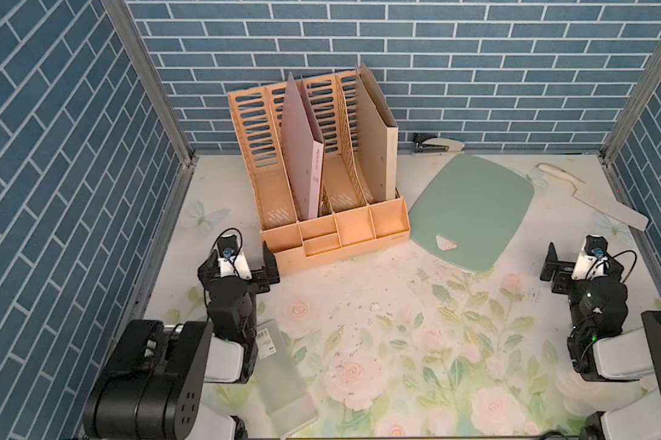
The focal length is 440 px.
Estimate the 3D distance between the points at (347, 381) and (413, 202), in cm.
45.7
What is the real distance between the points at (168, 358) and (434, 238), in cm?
66.1
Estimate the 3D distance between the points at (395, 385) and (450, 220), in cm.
41.5
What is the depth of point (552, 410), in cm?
82.2
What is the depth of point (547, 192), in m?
1.158
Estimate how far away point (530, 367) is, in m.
0.867
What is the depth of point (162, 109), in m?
1.135
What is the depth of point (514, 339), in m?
0.904
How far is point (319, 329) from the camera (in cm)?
90.9
